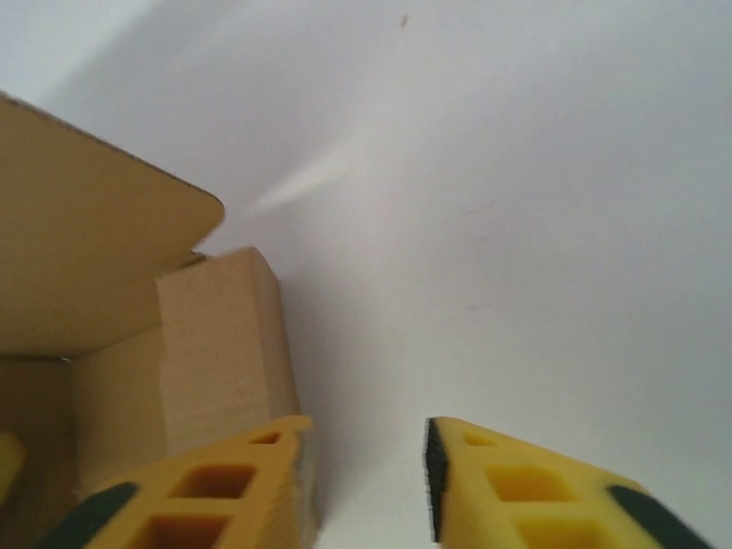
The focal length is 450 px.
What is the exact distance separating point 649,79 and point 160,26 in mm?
252

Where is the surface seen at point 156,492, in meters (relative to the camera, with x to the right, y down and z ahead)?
(-0.030, 0.031, 0.062)

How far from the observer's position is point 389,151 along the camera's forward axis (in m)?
0.171

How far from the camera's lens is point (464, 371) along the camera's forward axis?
5.74 inches

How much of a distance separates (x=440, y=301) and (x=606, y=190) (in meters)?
0.062

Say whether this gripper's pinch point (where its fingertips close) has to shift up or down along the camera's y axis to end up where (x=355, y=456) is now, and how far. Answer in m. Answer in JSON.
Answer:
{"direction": "down", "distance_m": 0.030}

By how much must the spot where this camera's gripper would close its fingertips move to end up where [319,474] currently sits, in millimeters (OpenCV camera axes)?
(-19, 39, 71)

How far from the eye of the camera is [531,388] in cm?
13.6

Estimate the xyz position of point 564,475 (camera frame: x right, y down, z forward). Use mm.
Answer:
(29, 30, 67)

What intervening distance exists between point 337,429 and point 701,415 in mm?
112

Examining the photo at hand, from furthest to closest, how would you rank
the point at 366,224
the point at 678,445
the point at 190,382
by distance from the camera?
the point at 366,224, the point at 190,382, the point at 678,445

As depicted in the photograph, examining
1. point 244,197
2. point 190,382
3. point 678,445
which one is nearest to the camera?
point 678,445

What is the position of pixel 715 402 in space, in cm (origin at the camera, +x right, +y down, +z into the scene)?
(9.0, 3.3, 11.5)

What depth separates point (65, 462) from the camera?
0.217 meters

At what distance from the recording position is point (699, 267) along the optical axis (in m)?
0.120

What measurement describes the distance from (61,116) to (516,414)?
0.329 m

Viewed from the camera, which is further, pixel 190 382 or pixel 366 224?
pixel 366 224

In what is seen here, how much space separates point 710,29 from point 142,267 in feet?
0.638

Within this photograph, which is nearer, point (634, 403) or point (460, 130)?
point (634, 403)

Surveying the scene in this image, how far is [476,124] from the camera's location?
15.6 cm

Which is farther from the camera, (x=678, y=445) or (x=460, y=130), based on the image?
(x=460, y=130)

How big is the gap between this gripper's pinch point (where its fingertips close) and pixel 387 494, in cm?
7.1

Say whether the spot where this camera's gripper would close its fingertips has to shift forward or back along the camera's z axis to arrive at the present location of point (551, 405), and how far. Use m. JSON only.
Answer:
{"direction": "forward", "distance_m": 0.039}

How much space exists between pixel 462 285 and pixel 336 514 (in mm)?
93

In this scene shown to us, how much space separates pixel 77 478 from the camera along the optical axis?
0.218m

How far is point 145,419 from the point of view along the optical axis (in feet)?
0.687

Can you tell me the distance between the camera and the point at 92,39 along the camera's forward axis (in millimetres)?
288
